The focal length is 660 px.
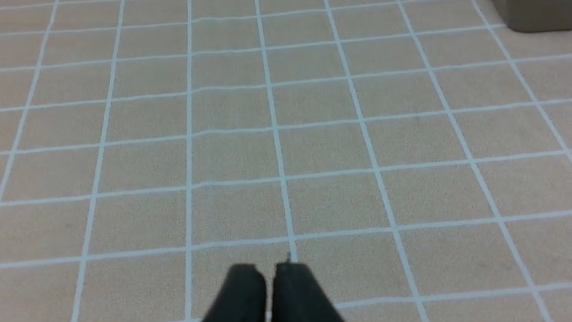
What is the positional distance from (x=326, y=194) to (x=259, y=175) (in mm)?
37

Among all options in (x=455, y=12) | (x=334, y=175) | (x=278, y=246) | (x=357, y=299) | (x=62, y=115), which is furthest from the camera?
(x=455, y=12)

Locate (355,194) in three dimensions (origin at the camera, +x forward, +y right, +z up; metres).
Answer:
(0.329, 0.035, -0.016)

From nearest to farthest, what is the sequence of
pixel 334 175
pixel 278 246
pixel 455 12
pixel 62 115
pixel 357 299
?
pixel 357 299 → pixel 278 246 → pixel 334 175 → pixel 62 115 → pixel 455 12

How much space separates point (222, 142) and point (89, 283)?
107 millimetres

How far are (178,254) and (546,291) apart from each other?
0.162m

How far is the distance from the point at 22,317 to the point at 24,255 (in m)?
0.034

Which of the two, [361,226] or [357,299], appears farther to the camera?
[361,226]

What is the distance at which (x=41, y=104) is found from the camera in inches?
15.13

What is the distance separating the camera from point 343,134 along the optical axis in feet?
1.185

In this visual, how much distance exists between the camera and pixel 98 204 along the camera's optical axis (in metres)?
0.327

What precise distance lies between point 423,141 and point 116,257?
0.170 metres

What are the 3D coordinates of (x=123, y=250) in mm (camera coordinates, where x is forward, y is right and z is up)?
(306, -76, -42)

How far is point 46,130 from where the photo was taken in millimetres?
367

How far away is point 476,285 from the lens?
0.954 feet

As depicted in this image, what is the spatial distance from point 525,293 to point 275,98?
17.3cm

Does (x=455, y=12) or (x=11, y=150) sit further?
(x=455, y=12)

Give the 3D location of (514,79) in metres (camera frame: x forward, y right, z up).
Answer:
(0.392, 0.134, 0.048)

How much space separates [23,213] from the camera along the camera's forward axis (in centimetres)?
32.3

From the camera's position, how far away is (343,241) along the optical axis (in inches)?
12.15

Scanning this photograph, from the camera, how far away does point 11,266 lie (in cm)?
30.0

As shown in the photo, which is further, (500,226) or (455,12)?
(455,12)

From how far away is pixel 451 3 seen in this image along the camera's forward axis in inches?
17.86
